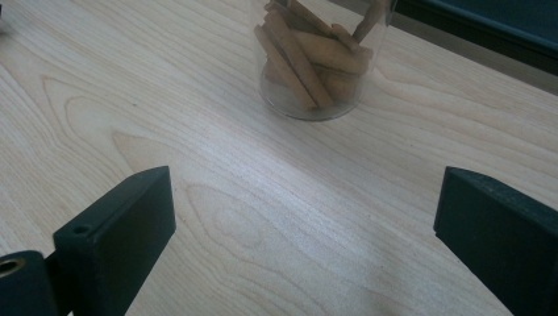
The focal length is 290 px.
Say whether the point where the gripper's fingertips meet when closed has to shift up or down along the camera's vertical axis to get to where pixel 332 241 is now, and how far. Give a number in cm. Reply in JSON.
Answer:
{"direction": "down", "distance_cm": 3.2}

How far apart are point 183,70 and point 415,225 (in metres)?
0.164

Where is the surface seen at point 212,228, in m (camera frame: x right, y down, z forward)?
(-0.032, 0.034, 0.138)

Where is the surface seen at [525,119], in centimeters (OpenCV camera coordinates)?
(13.8, -2.2, 15.9)

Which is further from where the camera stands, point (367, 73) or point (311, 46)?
point (367, 73)

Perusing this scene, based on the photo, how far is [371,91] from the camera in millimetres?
173

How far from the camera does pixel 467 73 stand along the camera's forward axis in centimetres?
17.6

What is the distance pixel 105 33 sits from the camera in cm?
20.8

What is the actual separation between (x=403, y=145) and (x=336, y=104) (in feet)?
0.140

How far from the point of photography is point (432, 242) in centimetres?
13.1

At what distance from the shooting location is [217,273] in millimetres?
128

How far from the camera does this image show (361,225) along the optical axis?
0.136 metres

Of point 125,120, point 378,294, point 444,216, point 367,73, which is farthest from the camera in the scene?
point 125,120

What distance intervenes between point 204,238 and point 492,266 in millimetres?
110

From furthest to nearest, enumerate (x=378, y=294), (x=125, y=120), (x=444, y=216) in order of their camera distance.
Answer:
(x=125, y=120) → (x=378, y=294) → (x=444, y=216)

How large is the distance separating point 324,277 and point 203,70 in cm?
14.3

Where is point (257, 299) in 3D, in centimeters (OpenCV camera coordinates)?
(-0.9, 6.1, 12.2)

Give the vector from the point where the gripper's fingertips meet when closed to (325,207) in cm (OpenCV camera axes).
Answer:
(1.4, 1.8, 2.8)

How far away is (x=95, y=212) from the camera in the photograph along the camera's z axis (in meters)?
0.064

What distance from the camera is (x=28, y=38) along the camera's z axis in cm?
20.9

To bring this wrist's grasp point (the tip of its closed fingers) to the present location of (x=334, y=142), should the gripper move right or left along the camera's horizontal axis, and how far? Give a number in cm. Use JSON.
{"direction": "right", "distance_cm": 2.2}

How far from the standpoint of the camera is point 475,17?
0.599 feet

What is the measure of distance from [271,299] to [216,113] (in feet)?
0.343

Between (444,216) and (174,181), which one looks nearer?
(444,216)

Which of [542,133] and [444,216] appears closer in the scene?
[444,216]

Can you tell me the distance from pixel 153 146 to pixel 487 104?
193 millimetres

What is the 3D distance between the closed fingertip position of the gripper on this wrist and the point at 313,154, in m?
0.044
